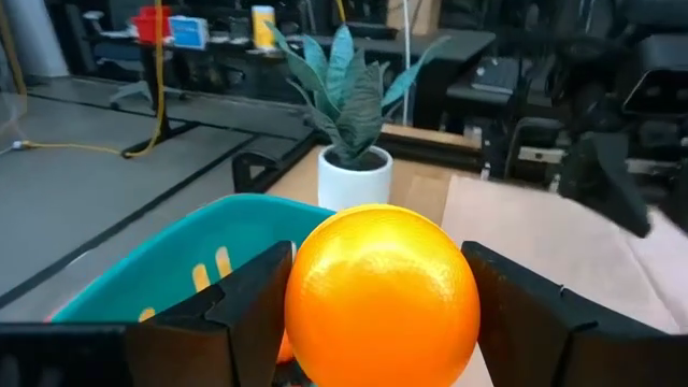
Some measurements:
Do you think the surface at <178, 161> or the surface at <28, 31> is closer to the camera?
The surface at <178, 161>
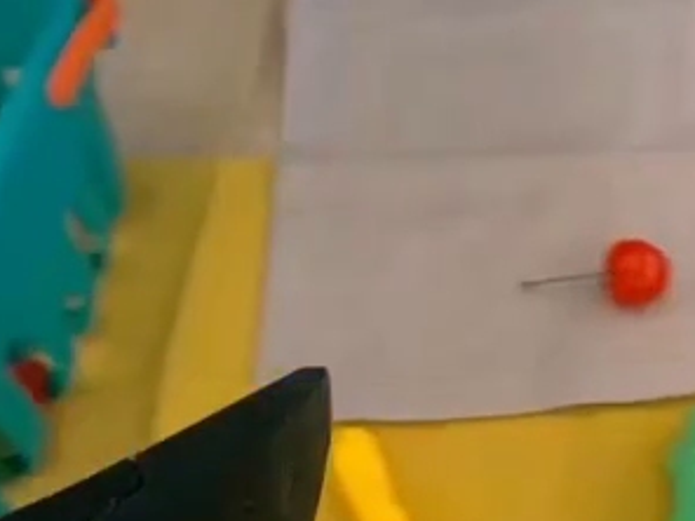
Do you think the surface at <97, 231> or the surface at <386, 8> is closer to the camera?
The surface at <97, 231>
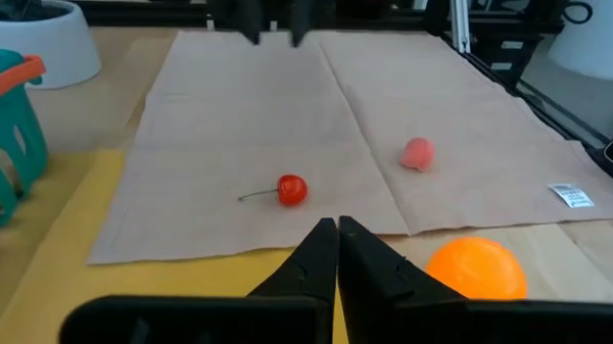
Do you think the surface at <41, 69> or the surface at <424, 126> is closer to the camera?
The surface at <41, 69>
